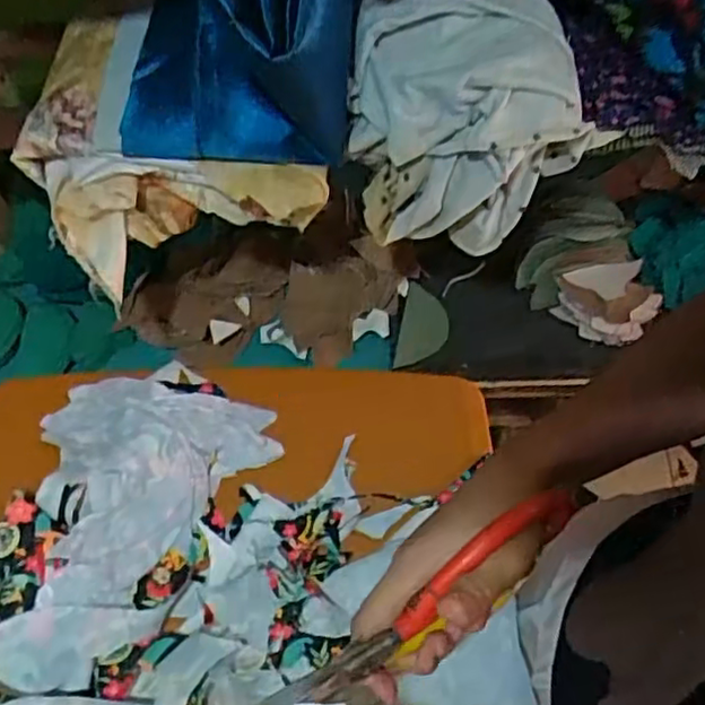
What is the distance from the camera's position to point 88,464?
0.62 metres

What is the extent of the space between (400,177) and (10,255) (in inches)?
20.72

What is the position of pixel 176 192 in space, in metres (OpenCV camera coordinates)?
(-0.146, -0.133, 0.606)

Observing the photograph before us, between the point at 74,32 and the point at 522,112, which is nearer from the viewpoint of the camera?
the point at 522,112

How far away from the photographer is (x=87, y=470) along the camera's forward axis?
0.62m

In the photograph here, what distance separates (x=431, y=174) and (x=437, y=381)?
0.18 metres

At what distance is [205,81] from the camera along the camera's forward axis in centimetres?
61.0

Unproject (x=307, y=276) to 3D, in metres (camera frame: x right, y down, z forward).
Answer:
(-0.050, -0.087, 0.829)

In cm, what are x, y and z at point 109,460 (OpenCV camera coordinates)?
(-20.4, 9.0, 62.1)

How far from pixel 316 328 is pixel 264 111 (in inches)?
11.92

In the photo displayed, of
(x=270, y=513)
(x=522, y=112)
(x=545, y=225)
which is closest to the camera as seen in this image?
(x=522, y=112)

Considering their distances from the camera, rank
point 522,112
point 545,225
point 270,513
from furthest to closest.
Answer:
point 545,225 → point 270,513 → point 522,112

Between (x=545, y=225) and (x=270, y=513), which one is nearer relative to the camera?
(x=270, y=513)

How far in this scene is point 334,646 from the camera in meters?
0.54

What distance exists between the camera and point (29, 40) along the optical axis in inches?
32.02

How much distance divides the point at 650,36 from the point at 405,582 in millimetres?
471

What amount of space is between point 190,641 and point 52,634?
0.10 meters

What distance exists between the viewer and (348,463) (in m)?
0.62

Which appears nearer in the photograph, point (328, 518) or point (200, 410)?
point (328, 518)

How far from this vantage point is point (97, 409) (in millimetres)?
670

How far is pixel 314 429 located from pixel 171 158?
10.00 inches

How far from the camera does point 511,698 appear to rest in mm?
510

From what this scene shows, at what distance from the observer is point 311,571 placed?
57.1 centimetres
